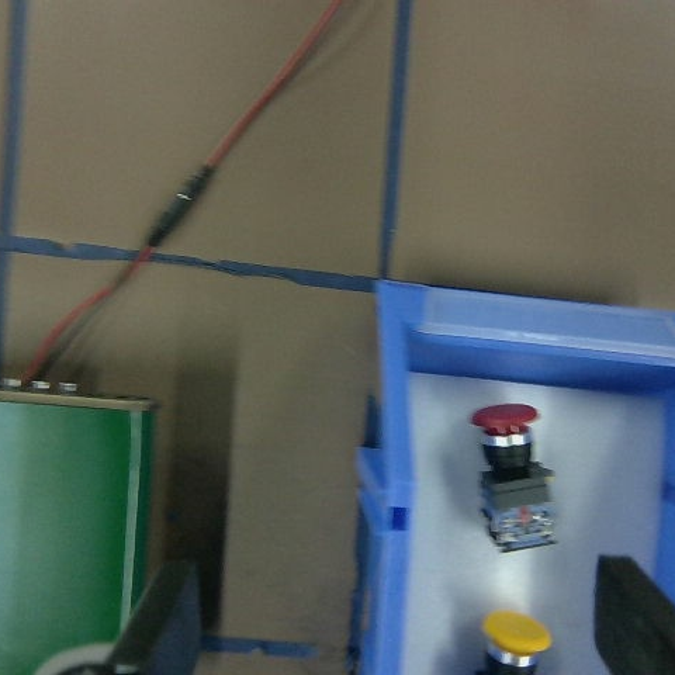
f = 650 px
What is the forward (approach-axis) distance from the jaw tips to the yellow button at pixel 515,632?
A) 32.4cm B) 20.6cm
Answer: B) 20.6cm
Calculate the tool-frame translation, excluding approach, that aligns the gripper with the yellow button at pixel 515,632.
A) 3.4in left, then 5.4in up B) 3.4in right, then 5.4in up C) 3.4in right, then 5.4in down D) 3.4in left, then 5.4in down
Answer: C) 3.4in right, then 5.4in down
